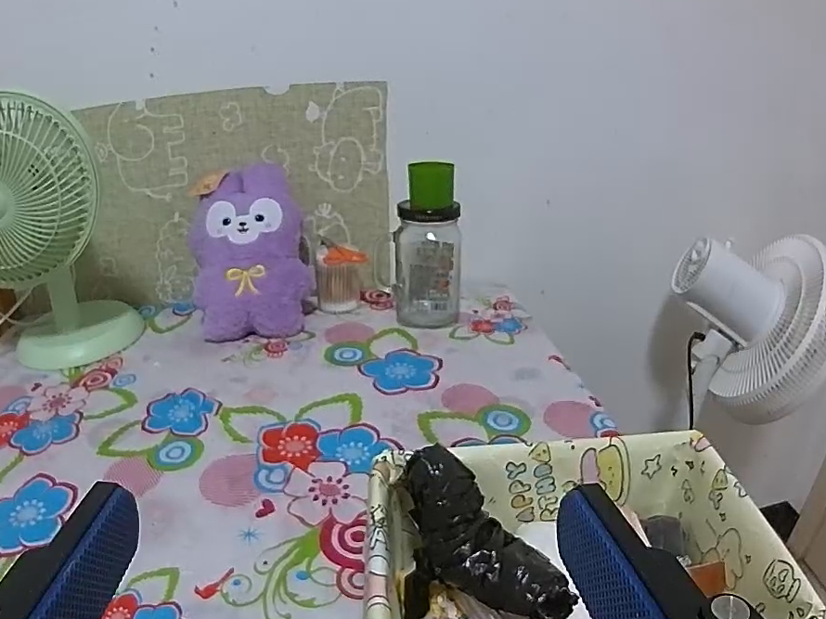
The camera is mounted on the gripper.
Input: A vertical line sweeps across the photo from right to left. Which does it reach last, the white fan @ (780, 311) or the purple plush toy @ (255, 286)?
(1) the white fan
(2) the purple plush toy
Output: 2
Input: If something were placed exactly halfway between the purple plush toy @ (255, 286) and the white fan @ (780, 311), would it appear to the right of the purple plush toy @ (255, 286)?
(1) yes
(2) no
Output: 1
